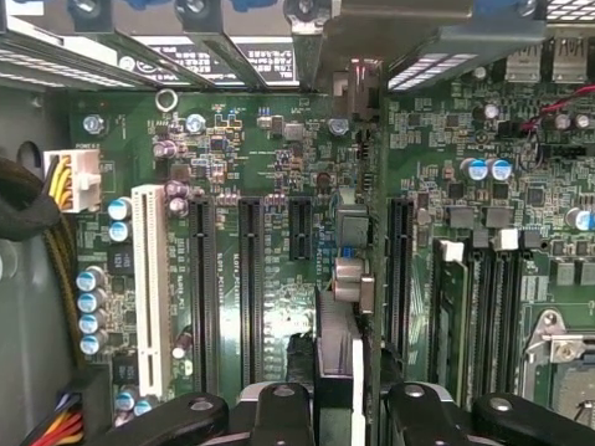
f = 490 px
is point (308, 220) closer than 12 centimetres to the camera nope
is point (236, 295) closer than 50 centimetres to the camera yep
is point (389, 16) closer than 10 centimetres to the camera yep
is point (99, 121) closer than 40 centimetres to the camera yep
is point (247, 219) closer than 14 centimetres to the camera nope
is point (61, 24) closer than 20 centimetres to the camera yep
